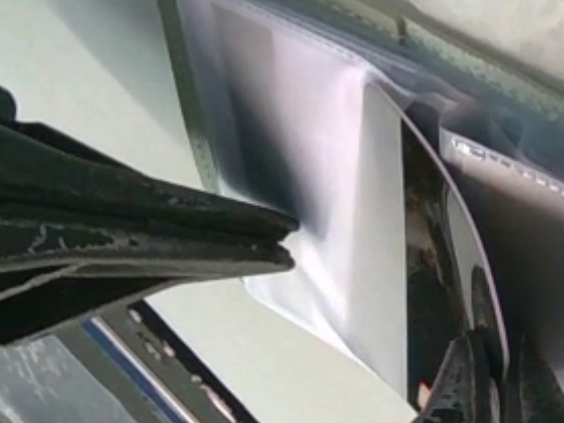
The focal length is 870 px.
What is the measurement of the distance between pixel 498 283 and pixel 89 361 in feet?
1.069

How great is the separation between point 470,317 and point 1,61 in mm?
190

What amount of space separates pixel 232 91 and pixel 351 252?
4.0cm

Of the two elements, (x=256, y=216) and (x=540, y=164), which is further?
(x=256, y=216)

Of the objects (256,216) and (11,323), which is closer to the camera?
(256,216)

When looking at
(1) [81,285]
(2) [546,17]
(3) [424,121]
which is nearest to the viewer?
(2) [546,17]

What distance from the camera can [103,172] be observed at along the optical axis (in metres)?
0.172

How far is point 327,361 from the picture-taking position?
0.805ft

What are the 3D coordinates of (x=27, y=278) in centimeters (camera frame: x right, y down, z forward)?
(-4.7, 1.3, 18.5)

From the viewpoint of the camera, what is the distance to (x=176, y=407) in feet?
1.288

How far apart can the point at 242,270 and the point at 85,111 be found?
0.325ft

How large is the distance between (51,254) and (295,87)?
5.2 centimetres

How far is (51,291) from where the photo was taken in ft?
0.674

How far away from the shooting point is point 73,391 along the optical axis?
20.65 inches

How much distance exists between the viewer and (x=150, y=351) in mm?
366

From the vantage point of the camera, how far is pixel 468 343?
132 mm

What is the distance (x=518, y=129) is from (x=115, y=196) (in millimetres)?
78

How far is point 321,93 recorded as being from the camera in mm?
159

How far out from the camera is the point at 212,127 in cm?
20.1

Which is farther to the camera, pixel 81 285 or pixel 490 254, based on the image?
pixel 81 285

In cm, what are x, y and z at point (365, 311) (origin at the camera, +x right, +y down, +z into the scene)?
(1.8, 2.1, 18.7)

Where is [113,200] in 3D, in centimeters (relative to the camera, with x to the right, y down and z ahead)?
(-2.9, -0.2, 17.0)

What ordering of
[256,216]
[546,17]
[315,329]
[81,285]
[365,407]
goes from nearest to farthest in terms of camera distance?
[546,17] < [256,216] < [81,285] < [315,329] < [365,407]
